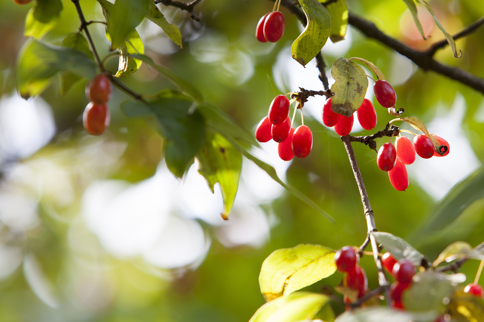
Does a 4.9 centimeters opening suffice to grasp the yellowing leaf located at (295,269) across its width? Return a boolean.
true

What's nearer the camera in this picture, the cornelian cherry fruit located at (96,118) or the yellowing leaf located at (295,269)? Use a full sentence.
Weighing the cornelian cherry fruit located at (96,118) against the yellowing leaf located at (295,269) for camera distance, the nearer is the cornelian cherry fruit.

